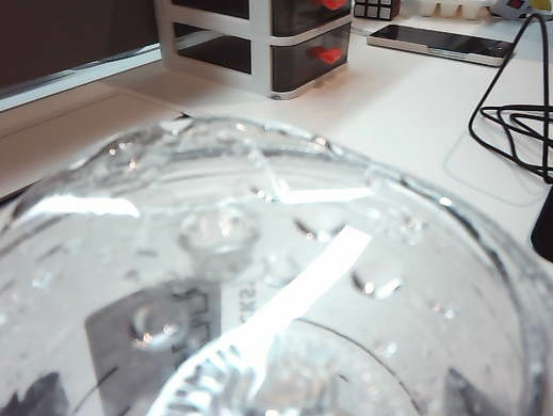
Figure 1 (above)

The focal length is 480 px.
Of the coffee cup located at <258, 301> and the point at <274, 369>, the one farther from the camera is the coffee cup located at <258, 301>.
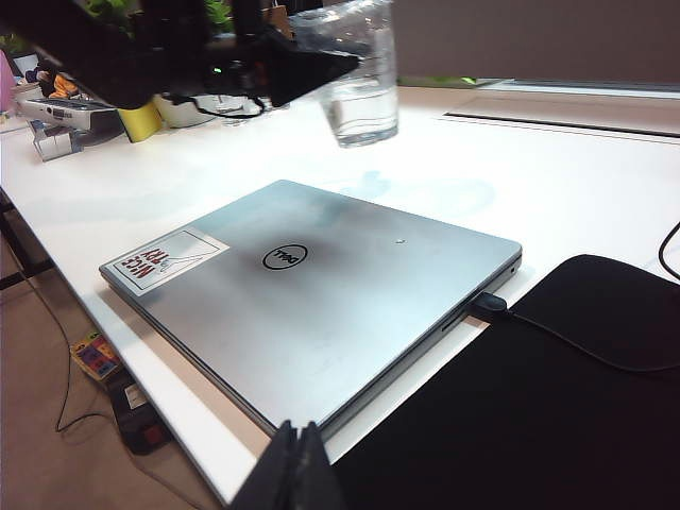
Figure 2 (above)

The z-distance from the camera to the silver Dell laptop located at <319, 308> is 0.344 m.
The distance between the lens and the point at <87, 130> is 1.062 m.
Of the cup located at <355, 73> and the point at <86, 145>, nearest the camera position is the cup located at <355, 73>.
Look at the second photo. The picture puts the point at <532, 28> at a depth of 0.715 m.
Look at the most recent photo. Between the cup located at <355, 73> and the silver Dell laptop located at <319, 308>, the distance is 0.217 m.
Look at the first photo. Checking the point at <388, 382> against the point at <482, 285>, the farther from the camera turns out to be the point at <482, 285>.
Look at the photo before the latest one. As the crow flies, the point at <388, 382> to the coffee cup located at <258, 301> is 0.072 m.
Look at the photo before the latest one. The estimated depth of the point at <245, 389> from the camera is 0.200 m.
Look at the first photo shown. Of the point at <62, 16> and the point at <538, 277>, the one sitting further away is the point at <62, 16>.
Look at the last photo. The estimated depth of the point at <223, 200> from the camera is 0.622 m.
